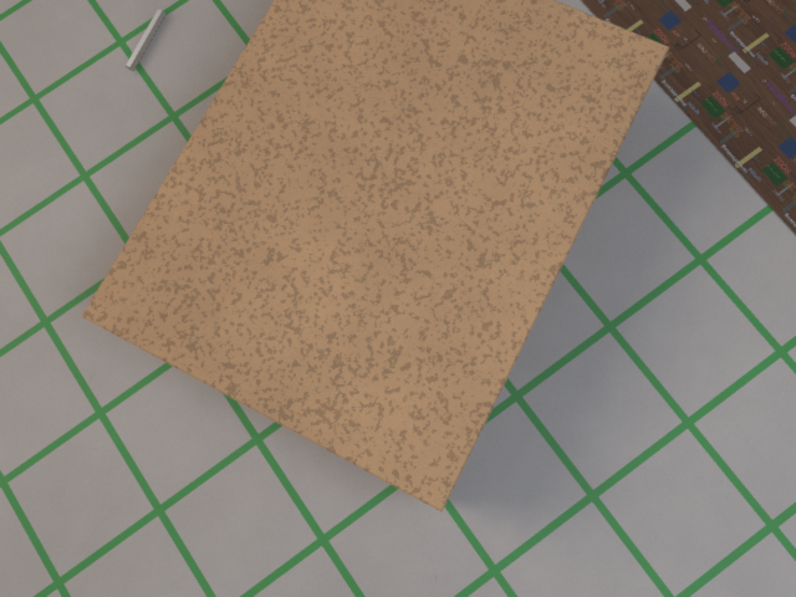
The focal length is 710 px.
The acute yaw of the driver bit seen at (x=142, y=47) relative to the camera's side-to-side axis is 65°.
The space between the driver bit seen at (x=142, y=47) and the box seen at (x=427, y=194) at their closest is 8 cm.
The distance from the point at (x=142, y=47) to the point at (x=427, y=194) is 21 cm.
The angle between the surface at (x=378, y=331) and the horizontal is 0°.
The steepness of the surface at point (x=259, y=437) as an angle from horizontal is 0°.
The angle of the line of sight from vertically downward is 13°.
